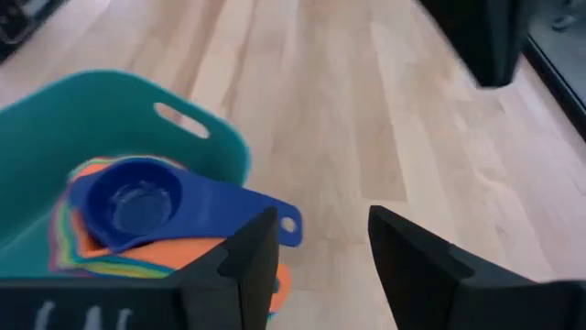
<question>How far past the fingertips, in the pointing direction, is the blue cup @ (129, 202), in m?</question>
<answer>About 0.067 meters</answer>
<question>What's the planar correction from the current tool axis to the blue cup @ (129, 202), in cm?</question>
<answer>Left 11.2 centimeters and down 2.9 centimeters</answer>
